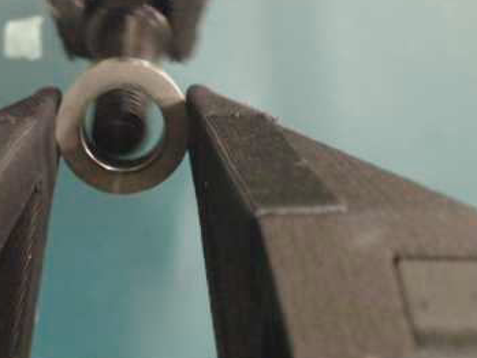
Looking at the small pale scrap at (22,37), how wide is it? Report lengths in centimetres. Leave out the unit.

1.2

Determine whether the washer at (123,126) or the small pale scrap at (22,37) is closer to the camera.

washer

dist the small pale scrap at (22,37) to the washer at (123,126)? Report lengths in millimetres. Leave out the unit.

113

